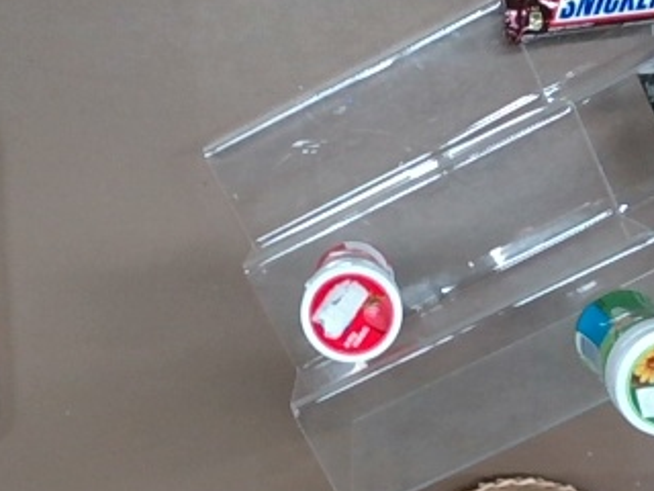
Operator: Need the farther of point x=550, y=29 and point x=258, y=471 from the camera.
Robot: That would be point x=258, y=471.
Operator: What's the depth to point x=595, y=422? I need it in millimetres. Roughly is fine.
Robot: Approximately 597 mm.
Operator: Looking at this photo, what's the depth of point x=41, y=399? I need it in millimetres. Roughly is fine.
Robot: Depth: 617 mm.
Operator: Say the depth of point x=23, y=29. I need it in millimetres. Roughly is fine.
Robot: Maybe 568 mm.
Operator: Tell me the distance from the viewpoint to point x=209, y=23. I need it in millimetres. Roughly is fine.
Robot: Point x=209, y=23 sits about 559 mm away.
